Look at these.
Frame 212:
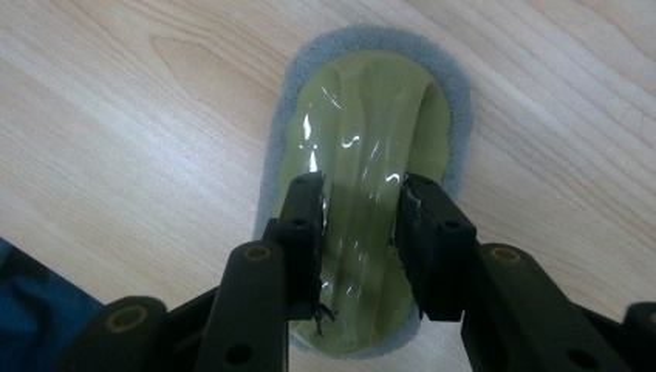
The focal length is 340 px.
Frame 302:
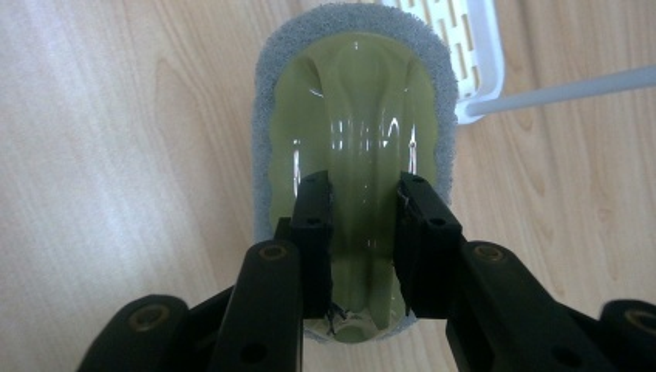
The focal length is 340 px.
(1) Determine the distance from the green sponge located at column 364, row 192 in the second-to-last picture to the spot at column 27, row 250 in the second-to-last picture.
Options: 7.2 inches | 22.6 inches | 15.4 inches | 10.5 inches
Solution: 7.2 inches
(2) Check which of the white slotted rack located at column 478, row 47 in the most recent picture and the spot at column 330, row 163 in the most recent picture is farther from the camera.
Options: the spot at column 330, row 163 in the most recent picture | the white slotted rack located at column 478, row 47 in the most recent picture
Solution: the white slotted rack located at column 478, row 47 in the most recent picture
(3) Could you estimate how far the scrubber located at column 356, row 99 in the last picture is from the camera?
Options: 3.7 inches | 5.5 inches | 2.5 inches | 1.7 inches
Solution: 3.7 inches
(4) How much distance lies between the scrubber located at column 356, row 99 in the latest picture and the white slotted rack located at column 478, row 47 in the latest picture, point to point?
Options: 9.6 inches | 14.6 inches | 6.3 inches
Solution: 6.3 inches
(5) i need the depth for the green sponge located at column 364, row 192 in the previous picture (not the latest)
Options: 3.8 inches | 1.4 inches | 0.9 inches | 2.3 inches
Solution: 3.8 inches
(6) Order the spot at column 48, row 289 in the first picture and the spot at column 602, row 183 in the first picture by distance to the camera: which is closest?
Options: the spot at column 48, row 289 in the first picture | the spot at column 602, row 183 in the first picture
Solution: the spot at column 602, row 183 in the first picture
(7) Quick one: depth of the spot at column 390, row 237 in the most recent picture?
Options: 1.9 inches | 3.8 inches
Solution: 3.8 inches
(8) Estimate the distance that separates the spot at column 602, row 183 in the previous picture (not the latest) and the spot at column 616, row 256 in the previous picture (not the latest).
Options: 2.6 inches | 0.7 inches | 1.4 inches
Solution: 1.4 inches
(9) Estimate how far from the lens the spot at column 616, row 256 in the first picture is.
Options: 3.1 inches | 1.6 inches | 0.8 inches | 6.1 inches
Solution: 6.1 inches
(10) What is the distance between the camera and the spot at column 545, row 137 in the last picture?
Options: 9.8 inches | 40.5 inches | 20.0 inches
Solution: 9.8 inches
